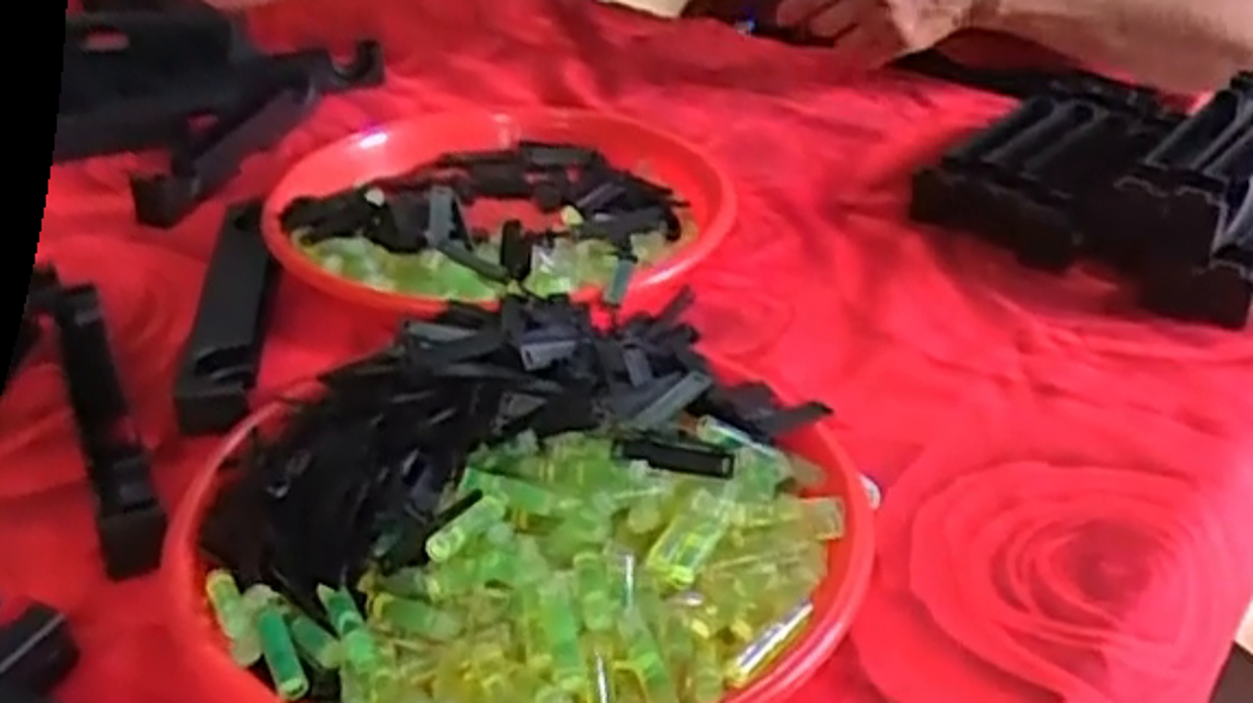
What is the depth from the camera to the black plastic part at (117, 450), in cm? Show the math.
Opposite edges: (82, 284), (141, 575)
Physical size across the view ≈ 12.8 cm
Size in the image = √((141 − 82)² + (575 − 284)²) = 297 px
Focal length ≈ 1270 px
Distance from the camera = focal length × physical size / size in the image = 1270 × 12.8 / 297 = 54.7 cm
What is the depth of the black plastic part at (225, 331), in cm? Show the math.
Opposite edges: (257, 199), (198, 436)
Physical size across the view ≈ 12.0 cm
Size in the image = √((257 − 198)² + (436 − 199)²) = 244 px
Distance from the camera = focal length × physical size / size in the image = 1270 × 12.0 / 244 = 62.5 cm
